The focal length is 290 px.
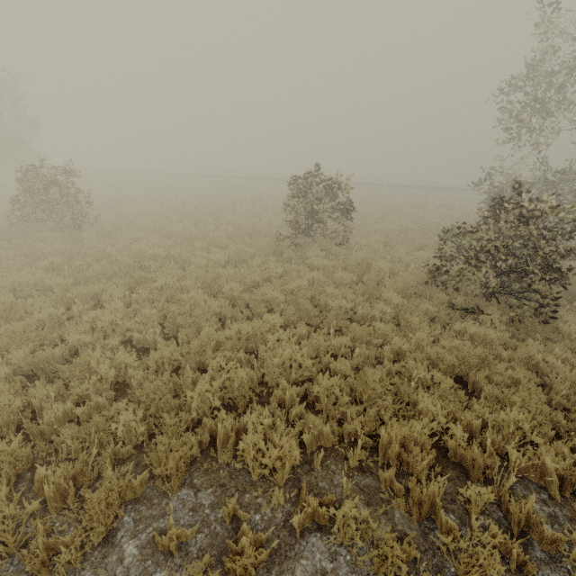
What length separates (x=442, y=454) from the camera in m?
4.07

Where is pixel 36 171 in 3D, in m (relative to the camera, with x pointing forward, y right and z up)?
(11.35, -9.91, 4.59)

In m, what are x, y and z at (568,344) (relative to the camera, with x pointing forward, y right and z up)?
(6.20, 6.03, -1.21)

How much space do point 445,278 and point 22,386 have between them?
10.5 m

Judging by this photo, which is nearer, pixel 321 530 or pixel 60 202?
pixel 321 530

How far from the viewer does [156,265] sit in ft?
29.5

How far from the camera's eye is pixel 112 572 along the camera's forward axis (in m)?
2.66

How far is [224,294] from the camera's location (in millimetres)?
7652

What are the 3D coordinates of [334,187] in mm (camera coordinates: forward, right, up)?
(10570, 1701, 3683)

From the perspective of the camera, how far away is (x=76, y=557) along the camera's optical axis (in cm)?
275

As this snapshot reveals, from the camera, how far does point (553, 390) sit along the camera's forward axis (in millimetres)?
5102

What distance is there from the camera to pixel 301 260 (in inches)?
418

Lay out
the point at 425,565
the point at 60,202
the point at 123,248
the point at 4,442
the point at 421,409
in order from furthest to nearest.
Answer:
the point at 60,202
the point at 123,248
the point at 421,409
the point at 4,442
the point at 425,565

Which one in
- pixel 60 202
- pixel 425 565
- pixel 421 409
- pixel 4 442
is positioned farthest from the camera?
pixel 60 202

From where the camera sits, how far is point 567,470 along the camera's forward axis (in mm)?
3791

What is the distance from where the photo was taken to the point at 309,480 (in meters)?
3.59

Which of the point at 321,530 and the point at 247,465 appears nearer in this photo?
the point at 321,530

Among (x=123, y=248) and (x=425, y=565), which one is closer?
(x=425, y=565)

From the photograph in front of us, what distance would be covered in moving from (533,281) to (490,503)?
5.37 meters

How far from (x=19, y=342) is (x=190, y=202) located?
16.2 m

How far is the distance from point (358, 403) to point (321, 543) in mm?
2054

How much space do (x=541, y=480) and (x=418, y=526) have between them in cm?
189
